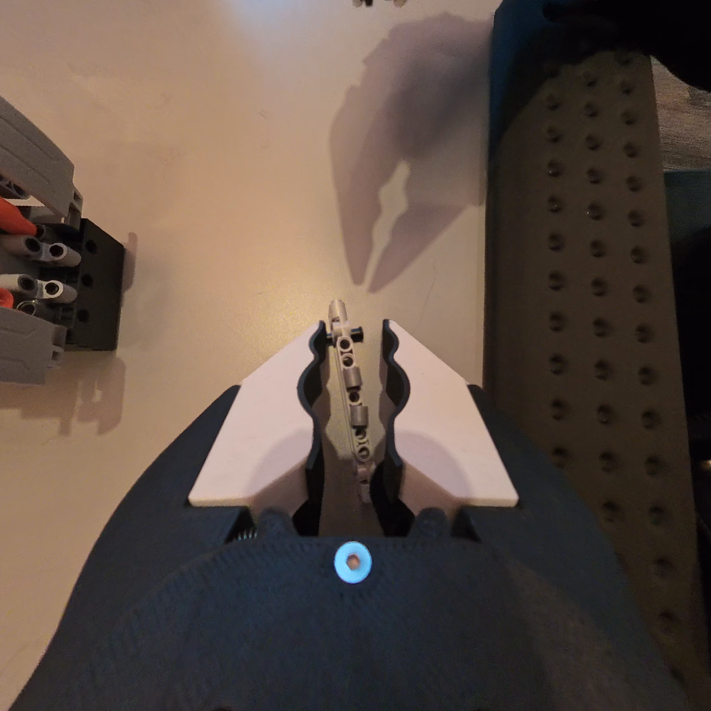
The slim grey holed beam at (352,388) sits 0.15 m from the camera.
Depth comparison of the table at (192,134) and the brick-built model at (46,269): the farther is the table.
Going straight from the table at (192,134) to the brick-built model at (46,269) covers 0.11 m.
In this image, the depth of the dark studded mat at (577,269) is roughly 0.15 m.
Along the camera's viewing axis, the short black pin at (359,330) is 0.15 m out.
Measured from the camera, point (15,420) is 0.14 m away.
